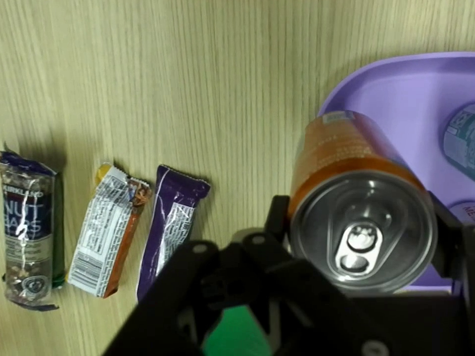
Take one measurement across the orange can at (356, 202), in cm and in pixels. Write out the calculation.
True size ≈ 5.3 cm
Edges: (290, 202), (431, 202)
Apparent size = 431 − 290 = 141 px
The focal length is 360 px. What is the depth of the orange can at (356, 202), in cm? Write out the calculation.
Depth = focal length × true size / apparent size = 360 × 5.3 / 141 = 13.5 cm
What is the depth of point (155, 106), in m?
0.295
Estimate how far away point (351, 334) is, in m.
0.073
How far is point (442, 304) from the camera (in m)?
0.093
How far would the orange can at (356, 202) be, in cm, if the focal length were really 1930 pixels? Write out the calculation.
Depth = focal length × true size / apparent size = 1930 × 5.3 / 141 = 72.5 cm
